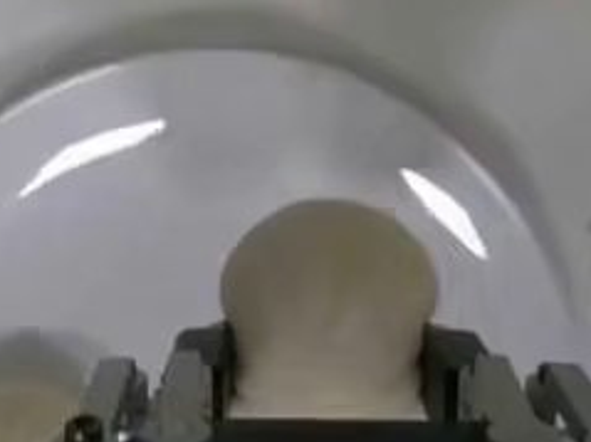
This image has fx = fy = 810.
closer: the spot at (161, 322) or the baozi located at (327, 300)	the baozi located at (327, 300)
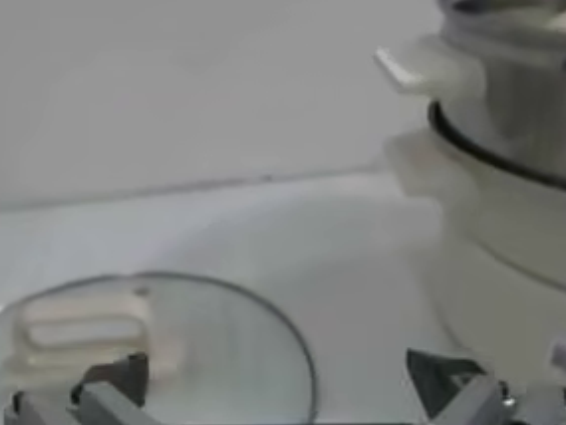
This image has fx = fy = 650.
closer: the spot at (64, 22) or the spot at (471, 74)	the spot at (471, 74)
